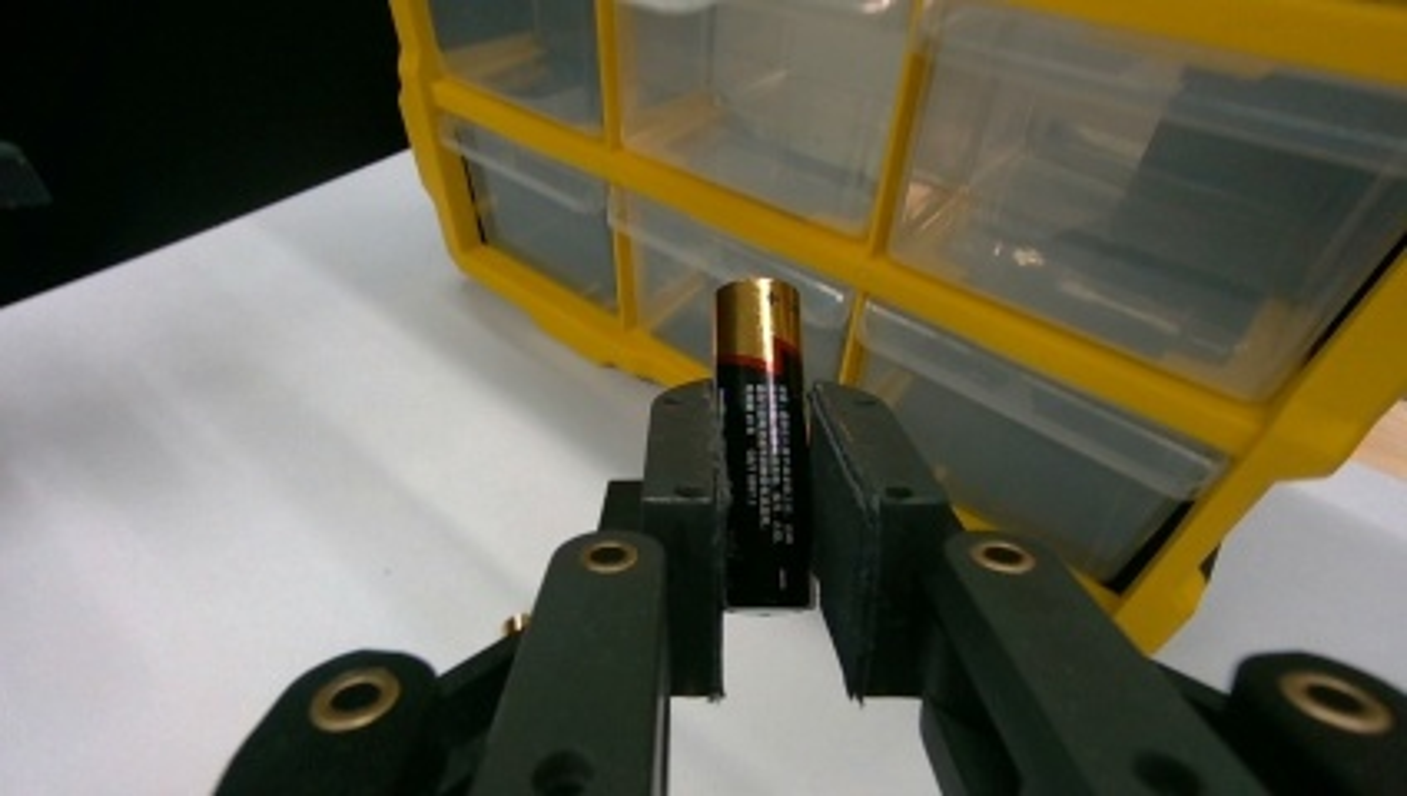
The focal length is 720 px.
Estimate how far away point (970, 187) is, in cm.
21.0
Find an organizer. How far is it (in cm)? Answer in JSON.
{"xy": [1063, 250], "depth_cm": 20.3}
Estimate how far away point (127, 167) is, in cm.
111.3
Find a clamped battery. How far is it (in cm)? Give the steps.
Location: (764, 449)
Opposite edges: (754, 279), (770, 607)
Size in pixels = √((770 - 754)² + (607 - 279)²) = 328 px
Real size ≈ 4.2 cm
Distance = focal length · real size / size in pixels = 720 · 4.2 / 328 = 9.2 cm
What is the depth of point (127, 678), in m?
0.259
